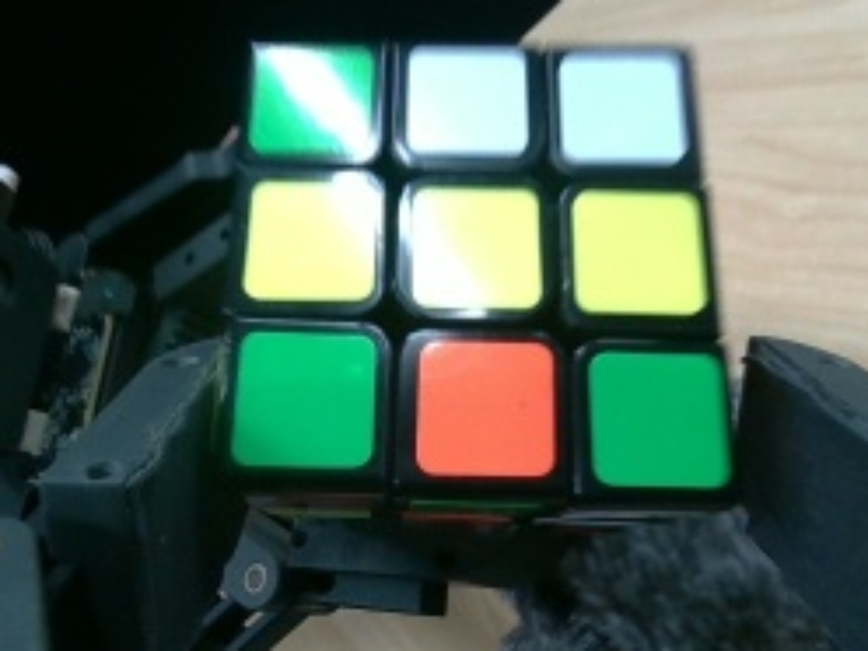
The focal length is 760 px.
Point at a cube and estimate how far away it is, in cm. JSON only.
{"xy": [477, 271], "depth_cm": 8.6}
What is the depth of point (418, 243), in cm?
8.7
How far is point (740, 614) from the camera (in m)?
0.12
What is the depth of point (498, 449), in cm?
8.0
